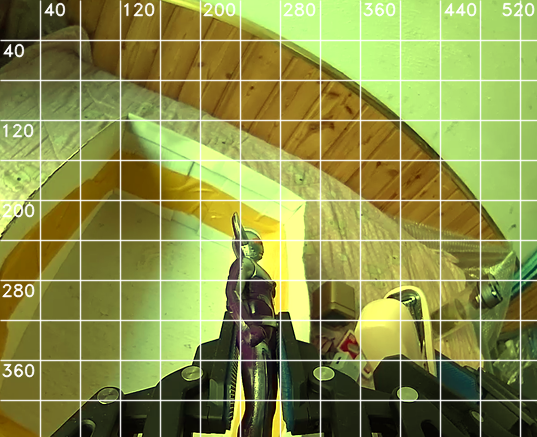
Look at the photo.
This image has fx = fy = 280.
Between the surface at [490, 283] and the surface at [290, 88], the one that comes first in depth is the surface at [490, 283].
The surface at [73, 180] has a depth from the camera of 199 mm.
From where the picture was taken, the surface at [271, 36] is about 472 mm away.
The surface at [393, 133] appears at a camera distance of 580 mm.
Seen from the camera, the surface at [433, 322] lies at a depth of 488 mm.
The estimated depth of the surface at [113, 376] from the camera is 190 mm.
